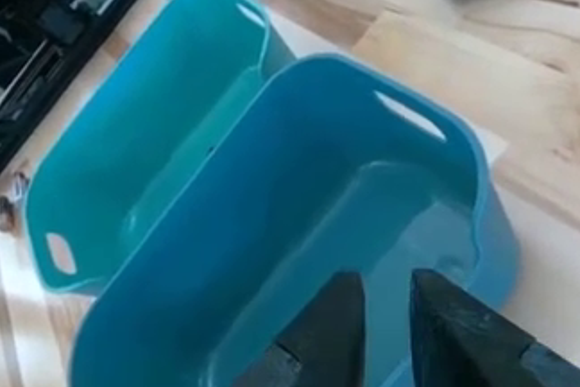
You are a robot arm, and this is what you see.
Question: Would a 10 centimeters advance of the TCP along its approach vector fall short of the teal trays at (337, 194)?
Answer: yes

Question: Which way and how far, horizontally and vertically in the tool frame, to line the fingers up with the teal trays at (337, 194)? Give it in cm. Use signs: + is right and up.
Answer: [-0.6, -5.7]

